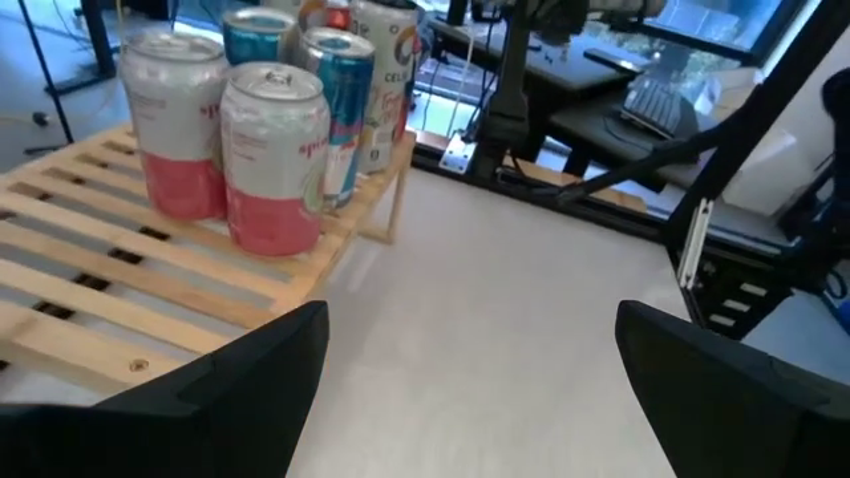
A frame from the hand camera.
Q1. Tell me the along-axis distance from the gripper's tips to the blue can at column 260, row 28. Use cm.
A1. About 22.8 cm, forward only.

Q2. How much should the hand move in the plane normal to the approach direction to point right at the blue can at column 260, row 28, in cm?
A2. You'd move 12.6 cm left and 9.4 cm up.

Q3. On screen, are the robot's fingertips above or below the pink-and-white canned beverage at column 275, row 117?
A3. In the frame, the robot's fingertips are below the pink-and-white canned beverage at column 275, row 117.

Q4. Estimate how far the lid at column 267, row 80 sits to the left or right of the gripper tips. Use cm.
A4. About 10.6 cm left, I think.

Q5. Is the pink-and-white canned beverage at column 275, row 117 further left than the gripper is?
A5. yep

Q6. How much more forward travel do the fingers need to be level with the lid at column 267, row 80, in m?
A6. Roughly 0.172 m ahead of the tips.

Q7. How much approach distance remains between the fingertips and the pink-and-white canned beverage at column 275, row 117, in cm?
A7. Still 15.4 cm.

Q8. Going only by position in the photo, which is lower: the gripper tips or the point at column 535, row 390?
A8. The point at column 535, row 390 is lower in the photo.

